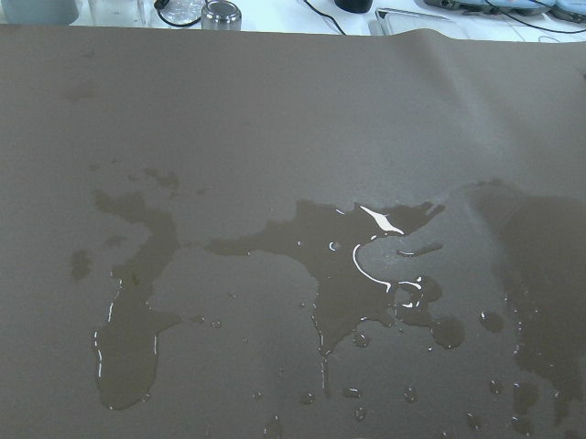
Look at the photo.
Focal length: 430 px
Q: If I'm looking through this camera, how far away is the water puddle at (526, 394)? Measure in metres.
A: 0.271
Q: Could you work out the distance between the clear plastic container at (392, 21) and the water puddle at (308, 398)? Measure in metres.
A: 0.645
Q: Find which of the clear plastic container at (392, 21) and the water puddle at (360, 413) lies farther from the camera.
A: clear plastic container
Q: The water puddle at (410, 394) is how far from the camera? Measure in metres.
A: 0.259
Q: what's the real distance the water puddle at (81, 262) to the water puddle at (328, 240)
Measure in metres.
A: 0.170
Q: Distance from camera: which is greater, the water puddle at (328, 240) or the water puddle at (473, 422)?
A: water puddle at (328, 240)
